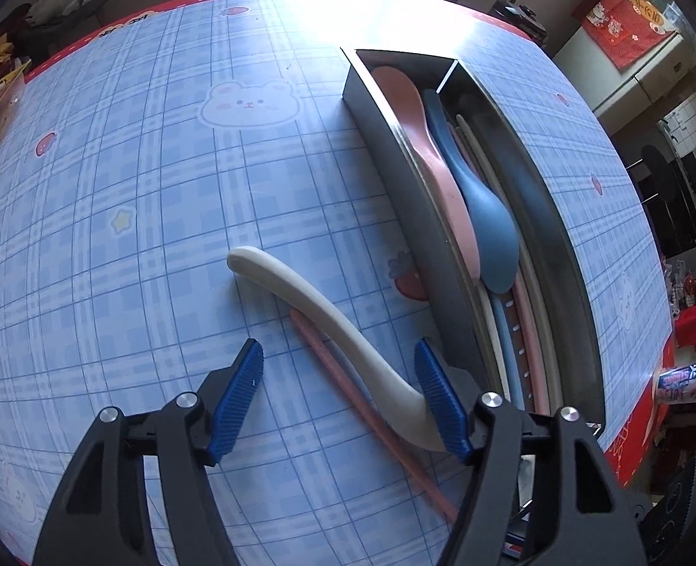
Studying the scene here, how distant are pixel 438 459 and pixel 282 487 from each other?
78 millimetres

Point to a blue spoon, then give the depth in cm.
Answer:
[483, 216], 12.8 cm

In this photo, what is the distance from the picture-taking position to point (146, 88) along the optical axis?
0.427ft

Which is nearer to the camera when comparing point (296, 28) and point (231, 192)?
point (231, 192)

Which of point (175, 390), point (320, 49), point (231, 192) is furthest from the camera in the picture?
point (320, 49)

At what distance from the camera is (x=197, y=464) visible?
0.168ft

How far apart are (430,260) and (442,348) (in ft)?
0.145

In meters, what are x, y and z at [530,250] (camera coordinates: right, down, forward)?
(0.104, -0.017, 0.139)

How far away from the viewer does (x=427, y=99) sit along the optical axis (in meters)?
0.154

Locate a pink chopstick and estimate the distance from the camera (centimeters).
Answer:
[340,375], 12.1 centimeters

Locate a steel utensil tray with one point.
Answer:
(381, 128)

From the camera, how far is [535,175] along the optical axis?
0.121m

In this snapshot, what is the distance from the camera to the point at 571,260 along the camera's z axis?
0.114 meters

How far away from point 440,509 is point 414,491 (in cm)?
2.5

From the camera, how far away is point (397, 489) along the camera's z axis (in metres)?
0.114

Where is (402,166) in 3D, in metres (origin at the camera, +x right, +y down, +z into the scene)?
(0.025, -0.053, 0.122)

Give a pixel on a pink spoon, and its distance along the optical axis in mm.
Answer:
(437, 170), 131 mm

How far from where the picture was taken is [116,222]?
0.366 feet

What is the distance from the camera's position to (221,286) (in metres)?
0.119

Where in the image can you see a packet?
[684, 384]

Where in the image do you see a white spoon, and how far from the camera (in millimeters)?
(331,328), 114 millimeters

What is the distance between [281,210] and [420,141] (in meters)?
0.082

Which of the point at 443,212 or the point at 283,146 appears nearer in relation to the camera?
the point at 443,212
